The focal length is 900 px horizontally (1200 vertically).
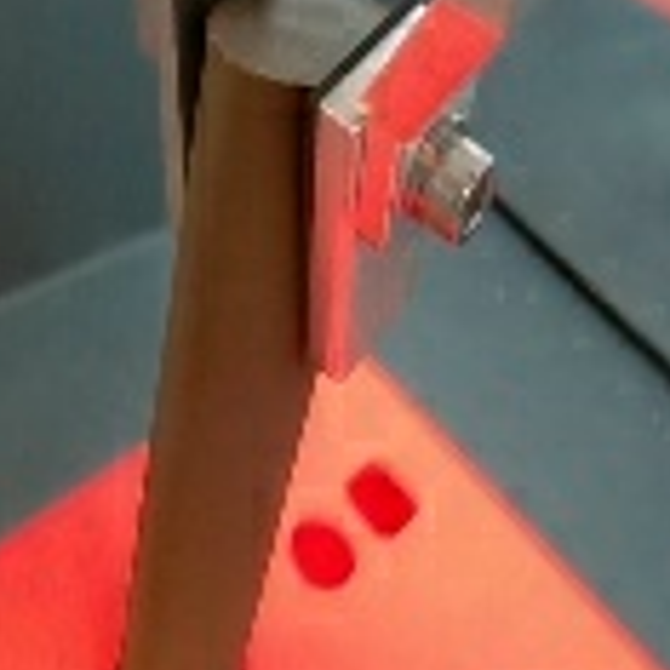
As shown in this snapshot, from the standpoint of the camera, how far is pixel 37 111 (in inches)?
12.21

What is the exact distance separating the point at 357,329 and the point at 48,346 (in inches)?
8.04

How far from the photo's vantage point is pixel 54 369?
306mm

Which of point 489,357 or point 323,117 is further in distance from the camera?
point 489,357

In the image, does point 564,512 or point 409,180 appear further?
point 564,512

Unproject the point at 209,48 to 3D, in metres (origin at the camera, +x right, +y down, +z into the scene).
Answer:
(-0.017, -0.029, 0.123)

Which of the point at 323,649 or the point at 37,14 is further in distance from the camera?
the point at 37,14

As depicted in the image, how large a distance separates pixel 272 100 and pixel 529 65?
0.36 metres

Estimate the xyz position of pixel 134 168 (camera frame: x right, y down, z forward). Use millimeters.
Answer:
(-79, -49, 349)

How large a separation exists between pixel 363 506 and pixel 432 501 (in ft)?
0.06

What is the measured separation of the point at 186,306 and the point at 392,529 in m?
0.12

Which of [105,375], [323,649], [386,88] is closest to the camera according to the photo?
[386,88]

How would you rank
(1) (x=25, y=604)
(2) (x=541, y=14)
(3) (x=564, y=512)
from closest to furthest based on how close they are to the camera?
(1) (x=25, y=604)
(3) (x=564, y=512)
(2) (x=541, y=14)

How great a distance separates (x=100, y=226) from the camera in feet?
1.13

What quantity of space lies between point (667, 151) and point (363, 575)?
26.0cm

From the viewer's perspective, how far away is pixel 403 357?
0.37 meters

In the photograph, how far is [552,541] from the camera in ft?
1.08

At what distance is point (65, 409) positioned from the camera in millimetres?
297

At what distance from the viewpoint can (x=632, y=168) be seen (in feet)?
1.40

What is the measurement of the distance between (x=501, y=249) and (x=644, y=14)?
103 mm

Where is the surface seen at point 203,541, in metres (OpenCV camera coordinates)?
(-0.024, 0.028, 0.158)

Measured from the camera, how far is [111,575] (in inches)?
8.09

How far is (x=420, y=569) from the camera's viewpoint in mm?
237
